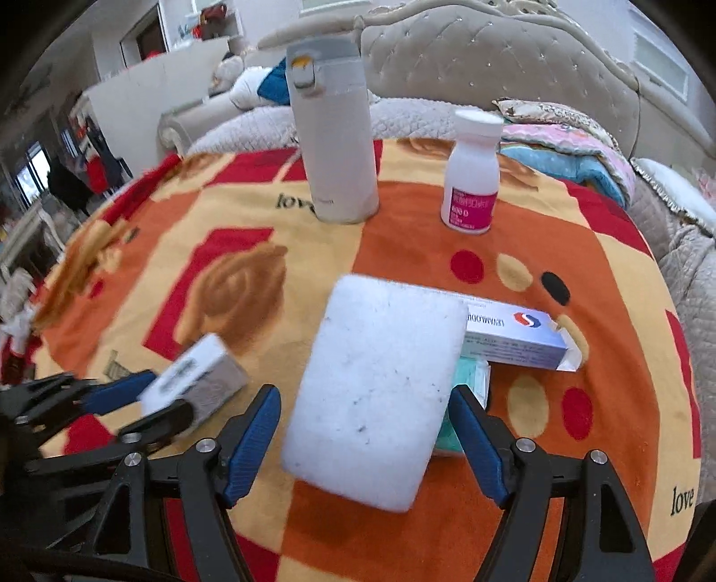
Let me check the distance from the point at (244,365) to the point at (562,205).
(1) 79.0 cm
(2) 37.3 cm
2
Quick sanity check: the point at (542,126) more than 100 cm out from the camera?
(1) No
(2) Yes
1
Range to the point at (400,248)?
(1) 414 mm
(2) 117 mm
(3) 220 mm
3
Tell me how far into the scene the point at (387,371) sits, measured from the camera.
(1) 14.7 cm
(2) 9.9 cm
2
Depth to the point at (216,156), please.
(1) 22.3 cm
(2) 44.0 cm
2
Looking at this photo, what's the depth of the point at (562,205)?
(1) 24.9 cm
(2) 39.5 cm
1
